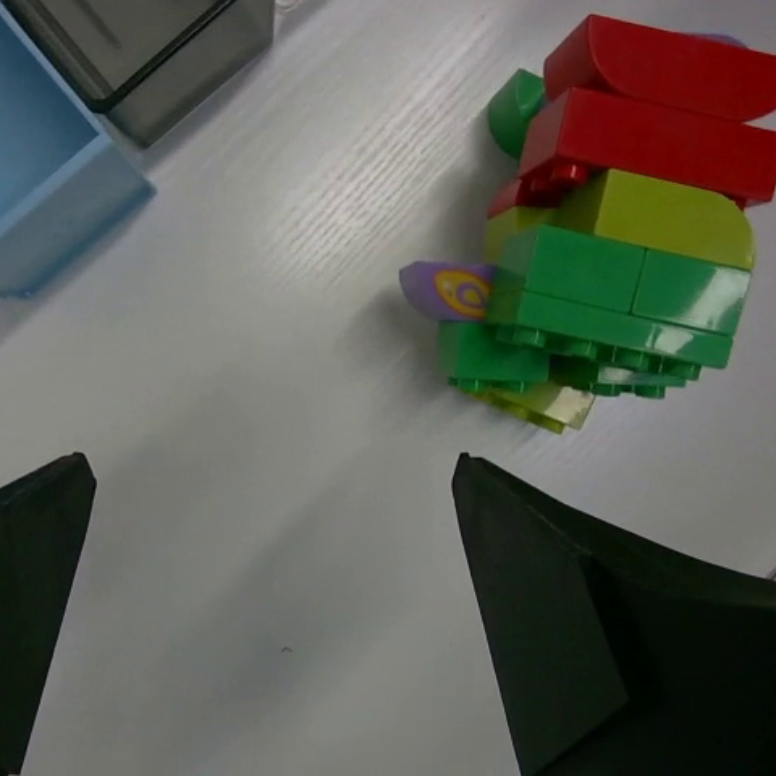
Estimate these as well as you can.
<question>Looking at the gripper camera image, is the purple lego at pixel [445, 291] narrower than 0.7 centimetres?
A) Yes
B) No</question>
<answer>B</answer>
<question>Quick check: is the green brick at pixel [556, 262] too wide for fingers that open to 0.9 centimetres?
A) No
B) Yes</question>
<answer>B</answer>
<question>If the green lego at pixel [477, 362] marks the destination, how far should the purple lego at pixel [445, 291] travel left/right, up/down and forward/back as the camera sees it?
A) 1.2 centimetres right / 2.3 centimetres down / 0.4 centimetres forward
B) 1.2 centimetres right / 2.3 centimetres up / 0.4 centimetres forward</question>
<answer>A</answer>
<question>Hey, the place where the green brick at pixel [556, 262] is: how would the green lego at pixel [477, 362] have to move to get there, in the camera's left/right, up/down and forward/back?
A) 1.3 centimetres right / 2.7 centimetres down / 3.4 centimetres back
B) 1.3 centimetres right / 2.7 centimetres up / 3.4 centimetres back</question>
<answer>B</answer>
